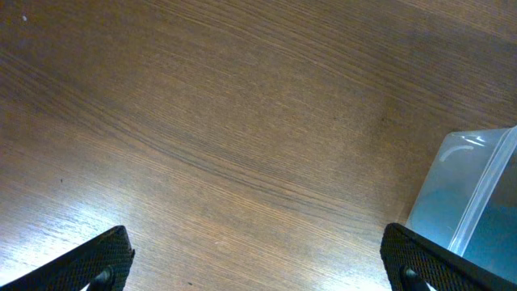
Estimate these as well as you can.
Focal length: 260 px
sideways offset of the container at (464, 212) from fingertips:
168mm to the right
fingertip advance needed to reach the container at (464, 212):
95mm
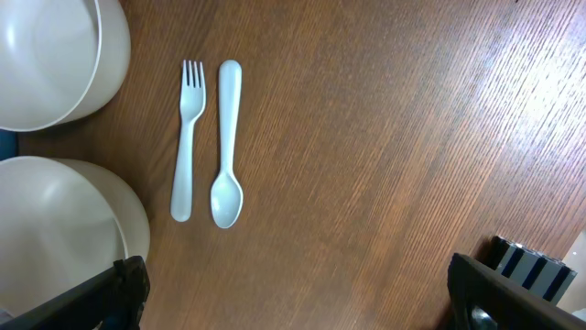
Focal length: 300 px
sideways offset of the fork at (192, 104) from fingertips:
96mm to the left
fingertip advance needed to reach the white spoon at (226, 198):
183mm
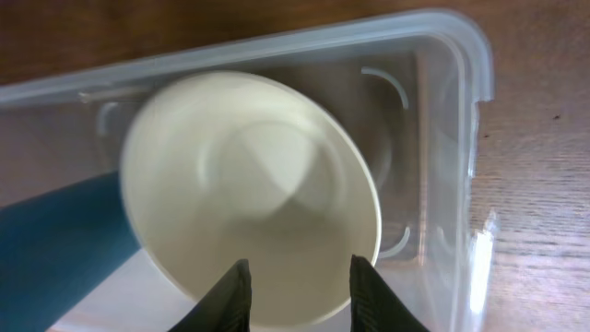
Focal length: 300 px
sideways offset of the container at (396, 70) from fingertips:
66mm to the right
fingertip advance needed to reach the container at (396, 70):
127mm
